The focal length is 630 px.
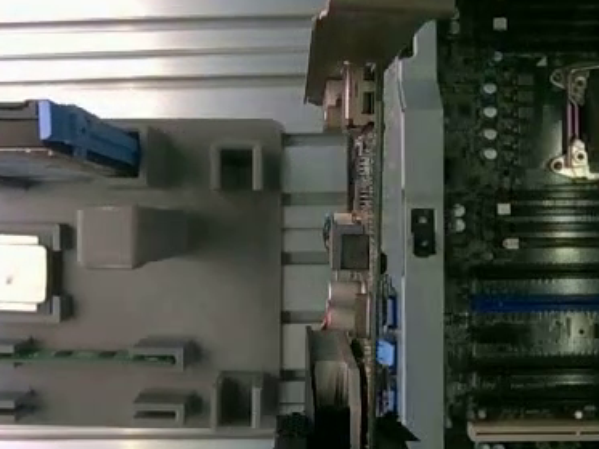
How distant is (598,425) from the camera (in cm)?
38.7

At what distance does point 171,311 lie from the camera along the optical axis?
0.427m

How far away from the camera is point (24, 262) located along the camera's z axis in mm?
414

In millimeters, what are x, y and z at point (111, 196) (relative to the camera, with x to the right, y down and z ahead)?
(-126, -18, 426)

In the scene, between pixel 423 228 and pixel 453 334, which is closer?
pixel 423 228

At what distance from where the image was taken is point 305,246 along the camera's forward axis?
0.429 m

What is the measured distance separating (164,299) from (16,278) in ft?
0.315

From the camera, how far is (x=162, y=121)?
42.7cm

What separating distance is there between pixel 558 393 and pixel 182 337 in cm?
25.0

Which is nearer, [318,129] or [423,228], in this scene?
[423,228]

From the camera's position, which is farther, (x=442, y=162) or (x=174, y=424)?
(x=174, y=424)

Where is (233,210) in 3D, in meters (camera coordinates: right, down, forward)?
(-0.044, -0.009, 0.425)

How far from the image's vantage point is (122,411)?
1.393ft

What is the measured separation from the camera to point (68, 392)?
427 millimetres

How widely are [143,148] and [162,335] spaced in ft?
0.420

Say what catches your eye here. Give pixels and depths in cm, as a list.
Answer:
- memory stick [73,351]: 41.9 cm
- grey holder [143,236]: 29.5 cm
- processor [20,271]: 41.4 cm

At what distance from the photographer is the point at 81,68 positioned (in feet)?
1.429

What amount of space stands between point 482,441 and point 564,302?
104 millimetres
